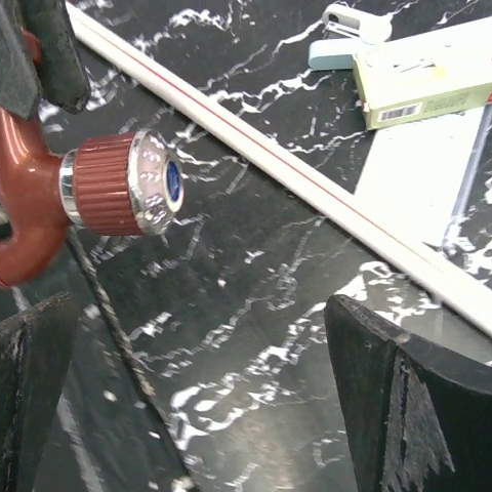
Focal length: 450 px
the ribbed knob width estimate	3.9 cm
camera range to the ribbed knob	14.5 cm
